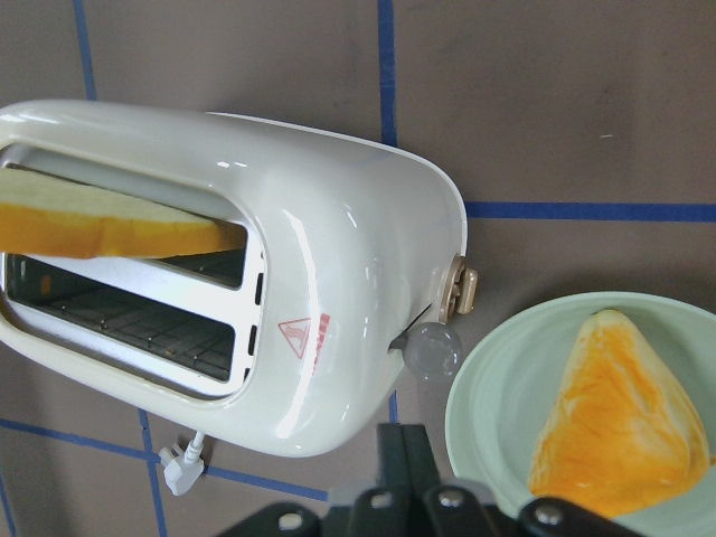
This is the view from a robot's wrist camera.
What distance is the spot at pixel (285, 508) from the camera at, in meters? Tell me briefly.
In this image, the depth of the spot at pixel (285, 508) is roughly 0.107 m.
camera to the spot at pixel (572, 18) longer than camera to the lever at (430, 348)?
yes
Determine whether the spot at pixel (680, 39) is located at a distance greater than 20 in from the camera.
no
